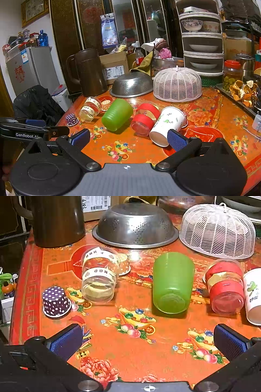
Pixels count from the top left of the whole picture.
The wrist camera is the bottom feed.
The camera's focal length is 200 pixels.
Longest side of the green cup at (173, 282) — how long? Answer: About 100 mm.
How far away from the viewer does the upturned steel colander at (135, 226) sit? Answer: About 493 mm.
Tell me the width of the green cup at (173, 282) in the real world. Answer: About 61 mm.
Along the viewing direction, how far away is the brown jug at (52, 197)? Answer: About 426 mm.
